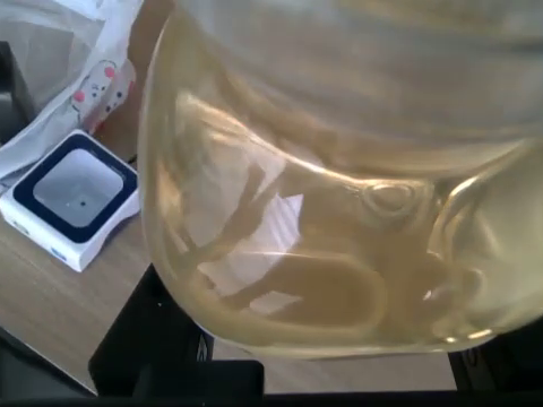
[INFO] est. distance the scanner @ x=72, y=195 to the surface at x=70, y=293: 11 cm
[INFO] range to the scanner @ x=72, y=195: 40 cm
[INFO] d(the surface at x=71, y=284, the surface at x=0, y=227): 10 cm
[INFO] the surface at x=33, y=202 z distance from camera: 39 cm
[INFO] estimated depth of the surface at x=70, y=293: 40 cm
